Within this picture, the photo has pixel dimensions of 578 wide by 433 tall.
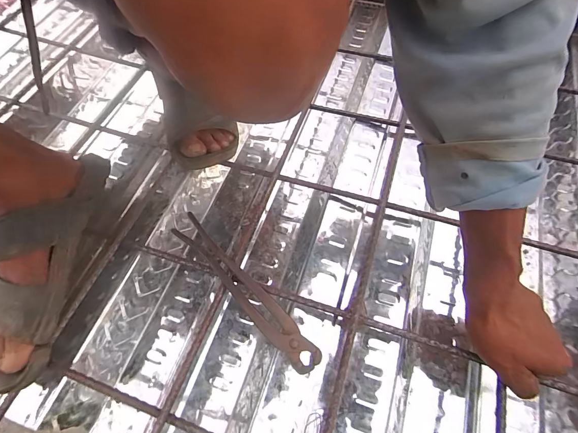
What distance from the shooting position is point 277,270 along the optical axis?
1.456 ft

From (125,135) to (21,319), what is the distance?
297 millimetres

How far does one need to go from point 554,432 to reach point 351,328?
0.249m

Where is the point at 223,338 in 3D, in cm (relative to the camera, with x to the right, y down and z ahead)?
(-8.3, 15.3, 40.6)

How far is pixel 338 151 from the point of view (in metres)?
0.532

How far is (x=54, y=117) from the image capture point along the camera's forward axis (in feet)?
1.890

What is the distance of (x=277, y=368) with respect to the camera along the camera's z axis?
34.2 cm

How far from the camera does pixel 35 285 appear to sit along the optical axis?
1.045 feet

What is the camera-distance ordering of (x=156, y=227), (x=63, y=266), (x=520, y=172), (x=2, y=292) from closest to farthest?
(x=520, y=172), (x=2, y=292), (x=63, y=266), (x=156, y=227)

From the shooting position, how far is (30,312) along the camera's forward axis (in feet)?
1.010

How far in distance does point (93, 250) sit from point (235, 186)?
0.212 metres

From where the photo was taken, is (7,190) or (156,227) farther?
(156,227)

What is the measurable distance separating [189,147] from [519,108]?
37.2 cm

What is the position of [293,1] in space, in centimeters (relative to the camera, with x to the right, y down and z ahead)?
(0.2, -8.4, 12.4)

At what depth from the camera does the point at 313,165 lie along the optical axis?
1.732 feet

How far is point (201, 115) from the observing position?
1.518 feet

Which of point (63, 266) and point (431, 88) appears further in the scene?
point (63, 266)

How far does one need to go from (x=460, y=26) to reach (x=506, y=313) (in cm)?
23.2

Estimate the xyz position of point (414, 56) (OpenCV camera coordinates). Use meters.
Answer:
(0.096, -0.123, 0.245)

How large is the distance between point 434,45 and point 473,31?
0.025 metres

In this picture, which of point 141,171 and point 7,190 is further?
point 141,171

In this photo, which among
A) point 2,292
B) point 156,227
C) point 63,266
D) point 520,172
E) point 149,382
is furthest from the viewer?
point 156,227

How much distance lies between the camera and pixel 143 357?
402 mm
